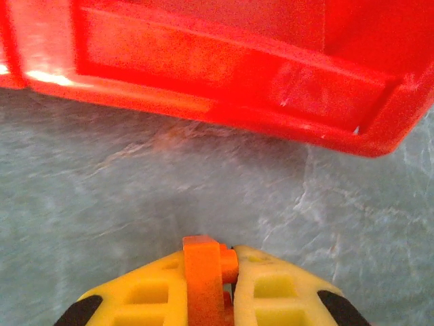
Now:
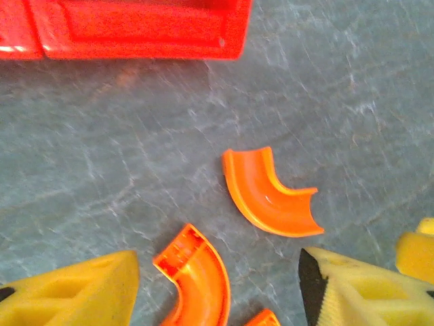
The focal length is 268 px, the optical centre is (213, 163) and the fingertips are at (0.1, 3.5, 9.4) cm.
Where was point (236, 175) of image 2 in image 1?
out of view
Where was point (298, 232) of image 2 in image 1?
out of view
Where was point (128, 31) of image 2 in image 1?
[194, 75]
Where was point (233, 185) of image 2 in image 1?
out of view
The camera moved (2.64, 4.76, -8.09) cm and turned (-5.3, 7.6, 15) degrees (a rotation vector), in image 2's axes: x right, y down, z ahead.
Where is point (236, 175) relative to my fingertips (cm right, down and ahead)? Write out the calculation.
Same point in image 1: out of view, so can't triangulate
Estimated depth ≈ 17.7 cm
Right of the camera = (x - centre x) · depth / focal length = (236 - 213) · 17.7 / 268 = 1.5 cm
Down from the camera = (y - centre y) · depth / focal length = (175 - 163) · 17.7 / 268 = 0.8 cm
From the fingertips = (right, down, depth) - fingertips = (1.5, 0.8, 17.7) - (0.1, 3.5, 9.4) = (1.4, -2.7, 8.3) cm
Between the fingers? no
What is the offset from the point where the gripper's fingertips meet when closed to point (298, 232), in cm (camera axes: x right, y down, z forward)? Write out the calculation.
Same point in image 1: out of view, so can't triangulate
Estimated depth ≈ 18.2 cm
Right of the camera = (x - centre x) · depth / focal length = (298 - 213) · 18.2 / 268 = 5.8 cm
Down from the camera = (y - centre y) · depth / focal length = (232 - 163) · 18.2 / 268 = 4.7 cm
From the fingertips = (right, down, depth) - fingertips = (5.8, 4.7, 18.2) - (0.1, 3.5, 9.4) = (5.7, 1.2, 8.8) cm
Between the fingers? no
